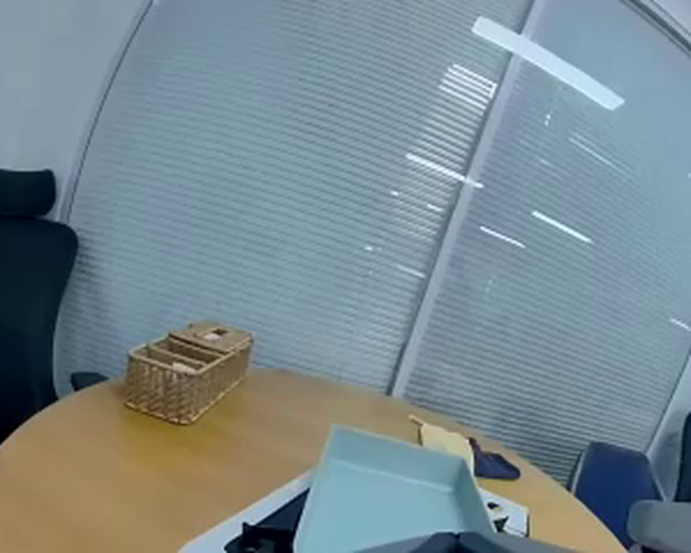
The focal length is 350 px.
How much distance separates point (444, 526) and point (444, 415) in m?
0.725

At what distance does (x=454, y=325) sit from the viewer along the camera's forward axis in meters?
0.924

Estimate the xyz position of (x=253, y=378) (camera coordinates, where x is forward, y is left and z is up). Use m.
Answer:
(0.793, 0.217, -0.223)

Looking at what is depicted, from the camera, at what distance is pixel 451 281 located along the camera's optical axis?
3.027 ft

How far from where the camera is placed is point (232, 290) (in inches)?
36.66

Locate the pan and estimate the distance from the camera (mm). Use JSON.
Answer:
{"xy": [387, 493], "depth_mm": 297}

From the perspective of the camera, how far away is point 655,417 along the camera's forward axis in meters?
0.897

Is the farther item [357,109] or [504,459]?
[357,109]

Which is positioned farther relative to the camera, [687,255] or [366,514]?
[687,255]

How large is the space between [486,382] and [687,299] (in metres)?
0.858

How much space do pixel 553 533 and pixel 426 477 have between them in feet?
1.022

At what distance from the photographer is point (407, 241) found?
92.1 centimetres

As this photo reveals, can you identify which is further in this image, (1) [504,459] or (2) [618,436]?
(2) [618,436]

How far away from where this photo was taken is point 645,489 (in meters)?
0.624

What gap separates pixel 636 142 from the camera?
890 millimetres

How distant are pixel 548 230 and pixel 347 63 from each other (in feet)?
2.330

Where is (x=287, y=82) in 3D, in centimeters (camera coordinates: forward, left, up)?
(91.5, 16.3, 49.9)

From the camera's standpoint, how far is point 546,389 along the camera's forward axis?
3.009 ft
